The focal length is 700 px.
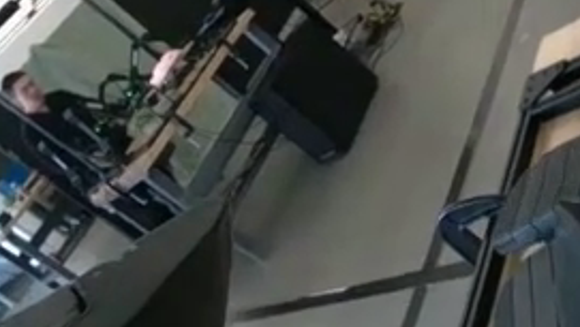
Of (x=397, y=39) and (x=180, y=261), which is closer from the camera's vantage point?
(x=180, y=261)

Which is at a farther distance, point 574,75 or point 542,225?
point 574,75

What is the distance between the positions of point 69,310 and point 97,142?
3.834m

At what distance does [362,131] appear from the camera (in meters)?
3.881

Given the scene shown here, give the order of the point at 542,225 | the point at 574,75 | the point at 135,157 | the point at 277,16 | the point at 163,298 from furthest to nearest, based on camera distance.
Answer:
the point at 277,16
the point at 135,157
the point at 574,75
the point at 542,225
the point at 163,298

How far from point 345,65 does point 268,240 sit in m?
1.100

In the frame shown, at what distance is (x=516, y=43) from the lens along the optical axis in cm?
310.4

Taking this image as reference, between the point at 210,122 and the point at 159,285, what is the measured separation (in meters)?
3.656

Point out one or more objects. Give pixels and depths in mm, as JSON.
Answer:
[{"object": "person", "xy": [37, 99], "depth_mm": 3818}]

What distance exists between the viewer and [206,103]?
3.705 meters

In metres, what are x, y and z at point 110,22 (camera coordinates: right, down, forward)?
(-1.048, -0.834, 4.106)

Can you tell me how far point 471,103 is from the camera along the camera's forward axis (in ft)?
10.119

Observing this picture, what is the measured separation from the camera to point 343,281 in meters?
2.956

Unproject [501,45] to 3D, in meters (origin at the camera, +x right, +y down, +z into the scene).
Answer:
(1.010, -0.561, 3.206)

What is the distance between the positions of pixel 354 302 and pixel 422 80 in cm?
142.4

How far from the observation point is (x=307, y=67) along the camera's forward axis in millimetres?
3864

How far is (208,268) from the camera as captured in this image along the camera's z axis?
9.2 cm

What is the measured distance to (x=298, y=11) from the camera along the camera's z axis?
13.789ft
